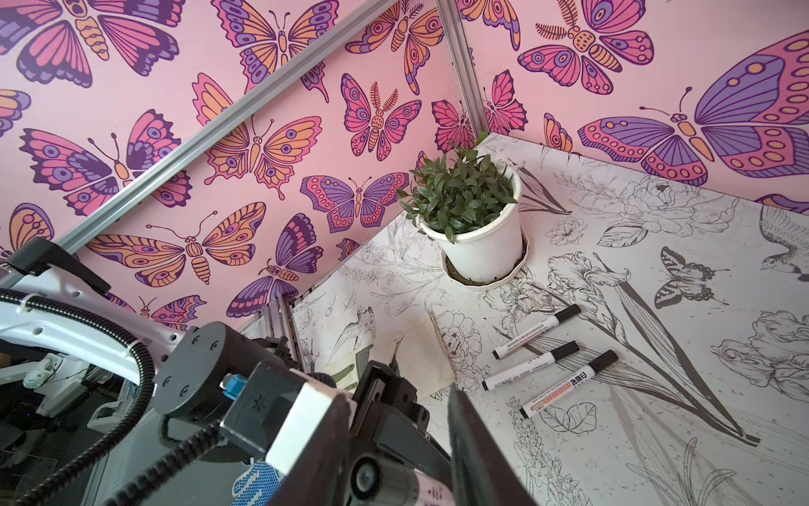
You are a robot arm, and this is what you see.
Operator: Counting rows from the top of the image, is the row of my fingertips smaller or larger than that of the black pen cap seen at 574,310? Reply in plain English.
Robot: The row number is larger for the fingertips.
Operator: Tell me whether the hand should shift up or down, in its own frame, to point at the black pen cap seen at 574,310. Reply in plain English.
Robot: It's down in the gripper's frame.
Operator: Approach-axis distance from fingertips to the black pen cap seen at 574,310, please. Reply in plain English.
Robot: 10.4 inches ahead.
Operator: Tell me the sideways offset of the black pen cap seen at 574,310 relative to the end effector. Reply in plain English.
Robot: I'd say 10.2 inches right.
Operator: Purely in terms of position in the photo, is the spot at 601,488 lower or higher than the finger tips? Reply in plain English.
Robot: The spot at 601,488 is lower in the photo.
